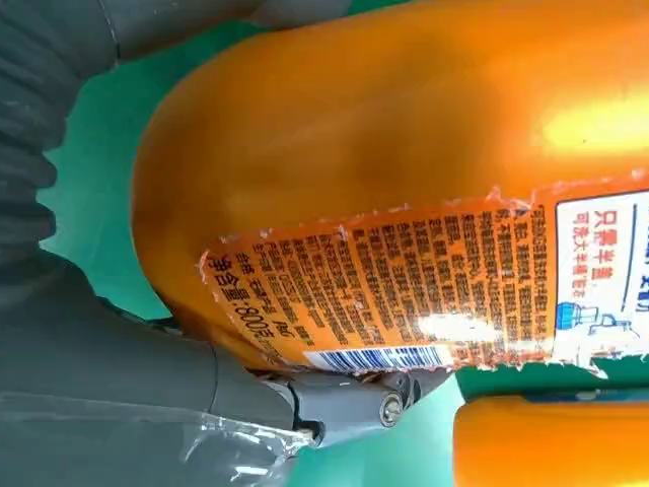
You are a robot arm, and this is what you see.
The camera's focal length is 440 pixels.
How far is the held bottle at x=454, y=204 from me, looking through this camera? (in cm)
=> Approximately 7.1 cm.
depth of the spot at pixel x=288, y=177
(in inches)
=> Approximately 3.1 in.
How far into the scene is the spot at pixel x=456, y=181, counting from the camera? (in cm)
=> Approximately 7.0 cm.
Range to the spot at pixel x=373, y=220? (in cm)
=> Approximately 7.5 cm.
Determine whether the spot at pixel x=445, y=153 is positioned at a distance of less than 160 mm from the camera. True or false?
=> True.
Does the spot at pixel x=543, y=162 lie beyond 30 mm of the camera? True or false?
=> True.
